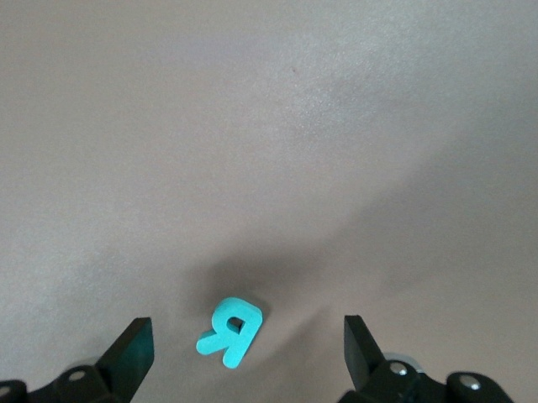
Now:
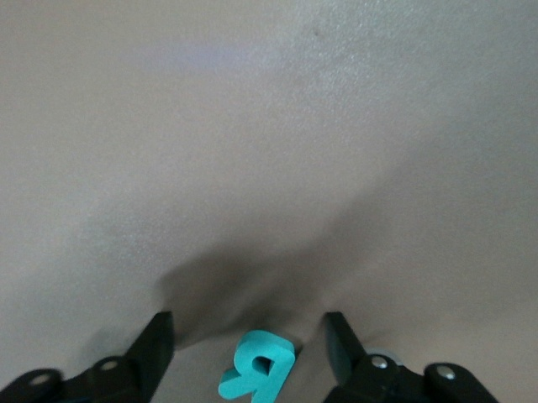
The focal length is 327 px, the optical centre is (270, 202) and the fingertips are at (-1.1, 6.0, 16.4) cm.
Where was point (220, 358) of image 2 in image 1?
[199, 320]
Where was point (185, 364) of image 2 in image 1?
[170, 328]
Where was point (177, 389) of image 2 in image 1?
[161, 349]
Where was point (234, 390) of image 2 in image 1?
[209, 347]
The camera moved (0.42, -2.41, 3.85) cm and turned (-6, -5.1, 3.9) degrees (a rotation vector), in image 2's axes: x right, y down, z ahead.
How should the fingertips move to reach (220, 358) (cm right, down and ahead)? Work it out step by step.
In image 1: (199, 320)
Lens distortion: small
With the camera's turn undone = (199, 320) rotated by (6, 5.1, -3.9) degrees = (237, 285)
Shift in y = 285 - 358 = -73 px
Pixels from centre = 285 - 202 = 83 px
Depth = (focal length * move down - pixels from centre * move ahead) / shift = (327 * (-2.41) - 83 * 3.85) / (-73) = (-788.07 - 319.55) / (-73) = -1107.62 / (-73) = 15.2 cm
Right of the camera = (x - centre x) * depth / focal length = (220 - 270) * 15.2 / 327 = -2.3 cm
Down from the camera = (y - centre y) * depth / focal length = (358 - 202) * 15.2 / 327 = 7.3 cm
Offset = (right, down, depth) - fingertips = (-2.3, 7.3, 15.2) - (-1.1, 6.0, 16.4) = (-1.2, 1.3, -1.2) cm
Between the fingers? maybe
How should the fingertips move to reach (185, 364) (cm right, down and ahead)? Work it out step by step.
In image 1: (170, 328)
Lens distortion: small
With the camera's turn undone = (170, 328) rotated by (6, 5.1, -3.9) degrees = (211, 293)
Shift in y = 293 - 364 = -71 px
Pixels from centre = 293 - 202 = 91 px
Depth = (focal length * move down - pixels from centre * move ahead) / shift = (327 * (-2.41) - 91 * 3.85) / (-71) = (-788.07 - 350.35) / (-71) = -1138.42 / (-71) = 16.0 cm
Right of the camera: about -4.3 cm
Down from the camera: about 8.0 cm
Offset = (right, down, depth) - fingertips = (-4.3, 8.0, 16.0) - (-1.1, 6.0, 16.4) = (-3.2, 2.0, -0.4) cm
Between the fingers? no
